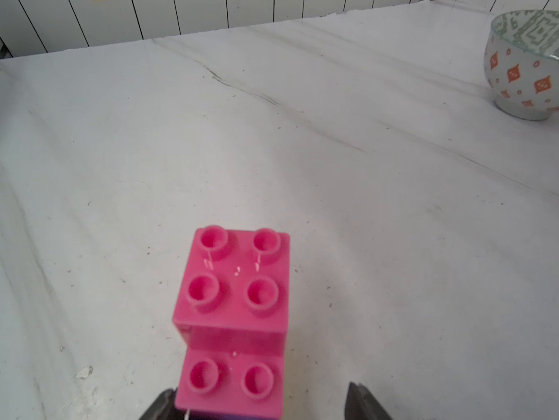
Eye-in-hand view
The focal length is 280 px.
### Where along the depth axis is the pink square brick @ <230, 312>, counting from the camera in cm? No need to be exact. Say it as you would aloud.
eight centimetres

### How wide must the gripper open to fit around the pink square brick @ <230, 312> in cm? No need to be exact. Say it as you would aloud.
three centimetres

